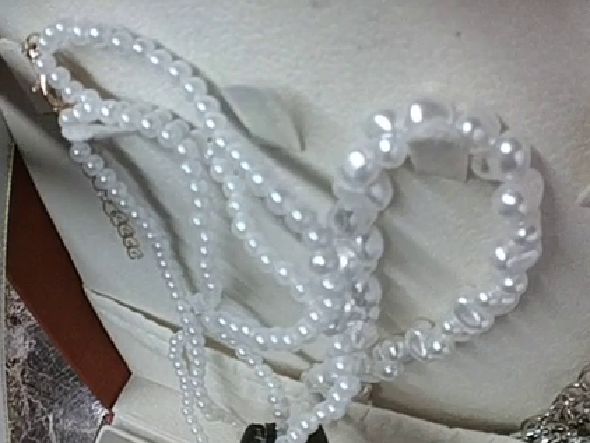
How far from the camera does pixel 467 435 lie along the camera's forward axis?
0.10 meters

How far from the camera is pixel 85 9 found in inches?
2.62

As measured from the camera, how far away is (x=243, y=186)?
7.6cm

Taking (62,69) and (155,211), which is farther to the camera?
(155,211)

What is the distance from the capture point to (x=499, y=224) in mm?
65

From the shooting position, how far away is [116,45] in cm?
6.8

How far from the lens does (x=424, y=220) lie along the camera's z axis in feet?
0.23

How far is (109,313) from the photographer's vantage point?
140 millimetres

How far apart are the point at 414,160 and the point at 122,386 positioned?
0.500ft

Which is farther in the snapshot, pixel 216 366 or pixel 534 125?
pixel 216 366

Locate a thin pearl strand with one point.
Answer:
(134, 74)

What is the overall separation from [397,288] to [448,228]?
17 mm

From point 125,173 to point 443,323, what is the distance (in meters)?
0.07

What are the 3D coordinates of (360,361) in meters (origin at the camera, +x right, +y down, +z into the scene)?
(0.012, 0.027, 0.089)

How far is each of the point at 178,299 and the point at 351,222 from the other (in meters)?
0.06

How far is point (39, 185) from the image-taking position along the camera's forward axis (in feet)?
0.36

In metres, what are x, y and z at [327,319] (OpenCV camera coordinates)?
(0.006, 0.017, 0.083)

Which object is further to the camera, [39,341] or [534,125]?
[39,341]
